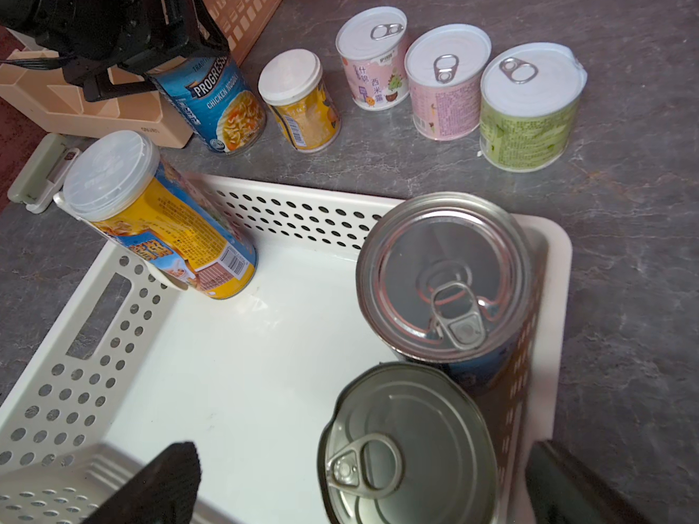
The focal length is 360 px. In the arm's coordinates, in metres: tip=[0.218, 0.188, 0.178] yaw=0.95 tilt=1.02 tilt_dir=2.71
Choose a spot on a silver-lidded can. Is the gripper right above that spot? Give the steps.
Silver-lidded can: at (407, 469)
Going straight down, the gripper lands at: (402, 471)
Gap right in the image ≈ 0.002 m
Gap up in the image ≈ 0.001 m
Image right, in the arm's axes = (cos(yaw), sin(yaw)) = (cos(0.95), sin(0.95)) = (0.582, 0.813)
Image up, in the arm's axes = (-sin(yaw), cos(yaw)) = (-0.813, 0.582)
Move = gap right · image right + gap up · image up = 0.002 · (0.582, 0.813) + 0.001 · (-0.813, 0.582) = (0.000, 0.002) m
Goal = tip + move = (0.218, 0.188) + (0.000, 0.002) = (0.218, 0.190) m
Distance to move = √(0.000² + 0.002²) = 0.002 m
Lined up (within 0.02 m)? 0.002 < 0.02, so yes
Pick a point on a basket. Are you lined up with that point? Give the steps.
Basket: at (156, 365)
Going straight down, the gripper lands at: (402, 471)
Gap right in the image ≈ -0.244 m
Gap up in the image ≈ 0.083 m
Image right, in the arm's axes = (cos(yaw), sin(yaw)) = (cos(0.95), sin(0.95)) = (0.582, 0.813)
Image up, in the arm's axes = (-sin(yaw), cos(yaw)) = (-0.813, 0.582)
Move = gap right · image right + gap up · image up = -0.244 · (0.582, 0.813) + 0.083 · (-0.813, 0.582) = (-0.209, -0.150) m
Goal = tip + move = (0.218, 0.188) + (-0.209, -0.150) = (0.009, 0.038) m
Distance to move = √((-0.209)² + (-0.150)²) = 0.257 m
Lined up (within 0.02 m)? 0.257 ≥ 0.02, so no
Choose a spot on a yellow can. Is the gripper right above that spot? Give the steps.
Yellow can: at (290, 85)
Going straight down, the gripper lands at: (402, 471)
Gap right in the image ≈ -0.096 m
Gap up in the image ≈ 0.305 m
Image right, in the arm's axes = (cos(yaw), sin(yaw)) = (cos(0.95), sin(0.95)) = (0.582, 0.813)
Image up, in the arm's axes = (-sin(yaw), cos(yaw)) = (-0.813, 0.582)
Move = gap right · image right + gap up · image up = -0.096 · (0.582, 0.813) + 0.305 · (-0.813, 0.582) = (-0.304, 0.099) m
Goal = tip + move = (0.218, 0.188) + (-0.304, 0.099) = (-0.086, 0.287) m
Distance to move = √((-0.304)² + 0.099²) = 0.320 m
Lined up (within 0.02 m)? 0.320 ≥ 0.02, so no
